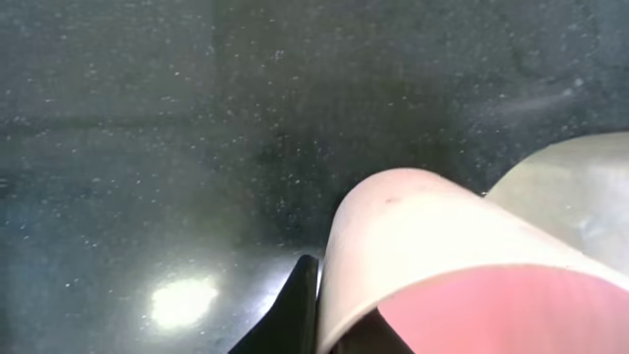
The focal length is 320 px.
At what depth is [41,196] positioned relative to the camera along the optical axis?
127mm

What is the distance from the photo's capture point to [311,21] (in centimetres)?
13.3

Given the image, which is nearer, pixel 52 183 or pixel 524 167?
pixel 52 183

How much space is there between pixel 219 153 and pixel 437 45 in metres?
0.106

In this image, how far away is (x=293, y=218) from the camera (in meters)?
0.139

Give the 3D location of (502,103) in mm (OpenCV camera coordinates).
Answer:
(89, -34, 145)

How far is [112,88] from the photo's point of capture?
127mm

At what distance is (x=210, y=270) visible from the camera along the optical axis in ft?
0.449

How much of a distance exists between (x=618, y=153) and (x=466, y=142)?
0.073 m

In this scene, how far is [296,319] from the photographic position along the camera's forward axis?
6.8cm

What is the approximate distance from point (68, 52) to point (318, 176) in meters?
0.111

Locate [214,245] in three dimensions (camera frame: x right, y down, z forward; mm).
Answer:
(-40, 29, 136)

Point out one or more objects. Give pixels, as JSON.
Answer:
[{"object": "pink cup", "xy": [443, 257]}]

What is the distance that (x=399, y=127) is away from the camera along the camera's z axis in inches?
5.53

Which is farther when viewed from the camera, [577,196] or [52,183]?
[577,196]

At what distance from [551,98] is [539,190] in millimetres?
43

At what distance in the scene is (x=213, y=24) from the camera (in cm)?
12.9

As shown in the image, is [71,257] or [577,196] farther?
[577,196]
